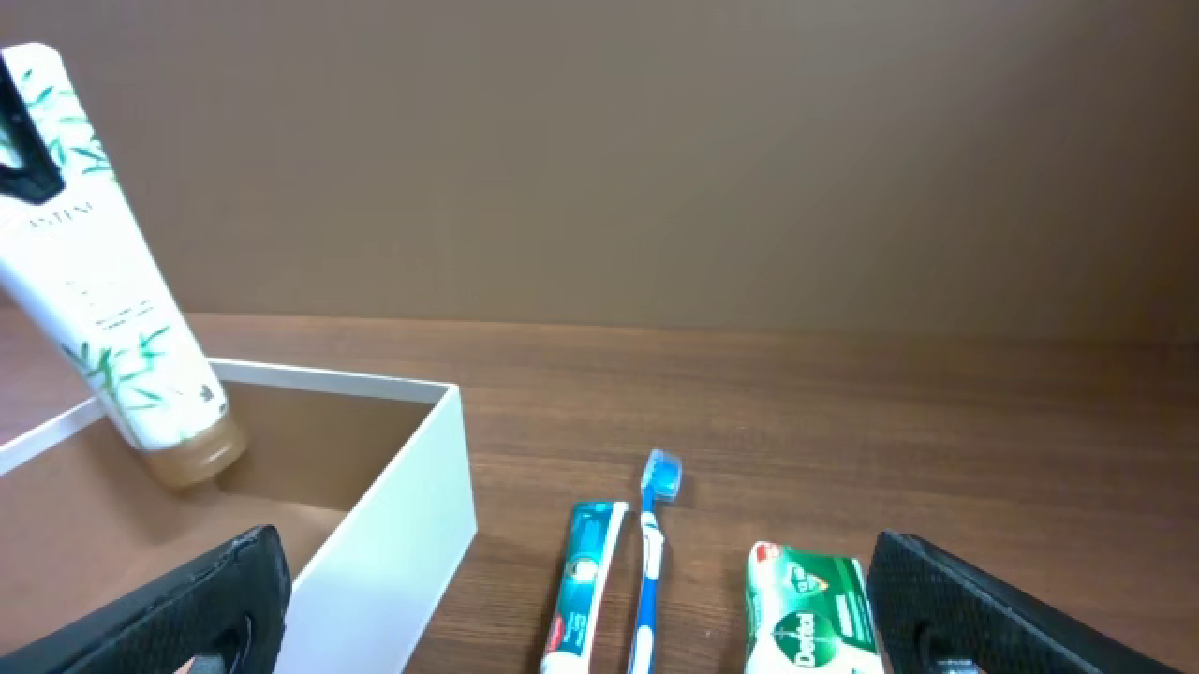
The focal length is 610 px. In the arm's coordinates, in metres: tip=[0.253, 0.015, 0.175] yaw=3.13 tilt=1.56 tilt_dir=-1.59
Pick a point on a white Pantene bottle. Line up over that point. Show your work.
White Pantene bottle: at (81, 278)
Where the gripper would land: below the picture
Gap right in the picture ~ -0.233 m
Gap up in the picture ~ 0.186 m
Picture right, in the arm's axes = (cos(yaw), sin(yaw)) = (cos(3.13), sin(3.13)) = (-1.000, 0.012)
Picture up, in the arm's axes = (-sin(yaw), cos(yaw)) = (-0.012, -1.000)
Move = gap right * picture right + gap up * picture up = -0.233 * (-1.000, 0.012) + 0.186 * (-0.012, -1.000) = (0.231, -0.189) m
New position = tip + move = (0.253, 0.015) + (0.231, -0.189) = (0.484, -0.174) m
Length of the move = sqrt(0.231**2 + (-0.189)**2) = 0.298 m
Already lined up (within 0.02 m)? 0.298 >= 0.02, so no
